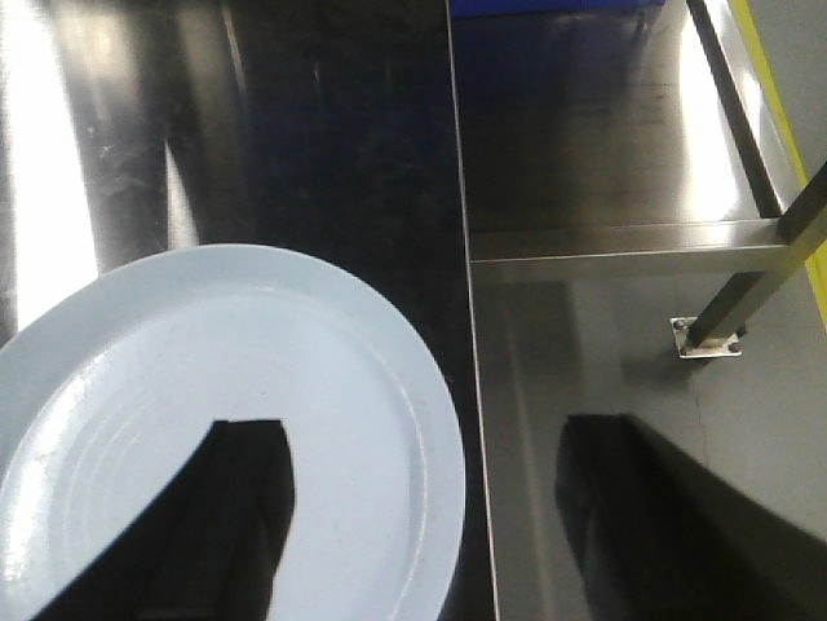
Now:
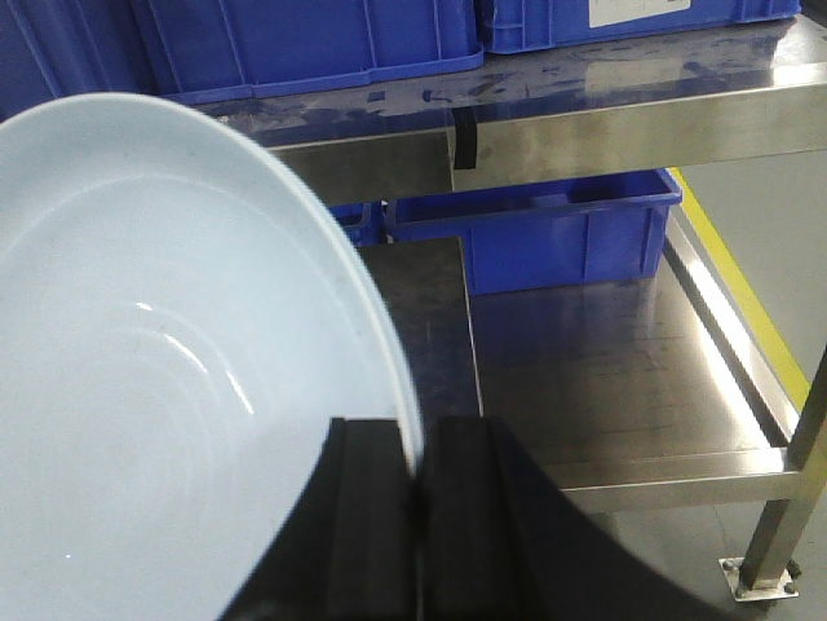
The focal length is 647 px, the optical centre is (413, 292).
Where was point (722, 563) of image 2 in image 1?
[673, 322]
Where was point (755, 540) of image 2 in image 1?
[713, 303]
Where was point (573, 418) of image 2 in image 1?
[548, 177]
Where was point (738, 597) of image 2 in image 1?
[683, 354]
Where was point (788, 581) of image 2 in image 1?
[734, 341]
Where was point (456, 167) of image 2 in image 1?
out of view
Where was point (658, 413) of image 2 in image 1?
[644, 174]
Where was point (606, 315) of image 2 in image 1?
[601, 52]
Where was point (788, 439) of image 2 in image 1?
[783, 210]
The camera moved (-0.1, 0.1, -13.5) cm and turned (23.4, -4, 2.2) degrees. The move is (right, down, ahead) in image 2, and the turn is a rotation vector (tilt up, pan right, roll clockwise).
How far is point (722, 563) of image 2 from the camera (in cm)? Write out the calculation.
In image 1: (673, 322)
Lens distortion: small
With the camera's turn undone = (673, 322) rotated by (-23.4, 4, -2.2) degrees = (767, 601)
Parallax in x = 767 - 722 = 45 px
Pixels from centre = 767 - 413 = 354 px
Depth = (focal length * move right - pixels from centre * move ahead) / parallax = (647 * (-0.1) - 354 * (-13.5)) / 45 = (-64.7 - (-4779)) / 45 = 4714.3 / 45 = 104.8 cm
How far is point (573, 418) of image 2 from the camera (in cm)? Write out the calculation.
In image 1: (548, 177)
Lens distortion: small
With the camera's turn undone = (548, 177) rotated by (-23.4, 4, -2.2) degrees = (599, 439)
Parallax in x = 599 - 573 = 26 px
Pixels from centre = 599 - 413 = 186 px
Depth = (focal length * move right - pixels from centre * move ahead) / parallax = (647 * (-0.1) - 186 * (-13.5)) / 26 = (-64.7 - (-2511)) / 26 = 2446.3 / 26 = 94.1 cm
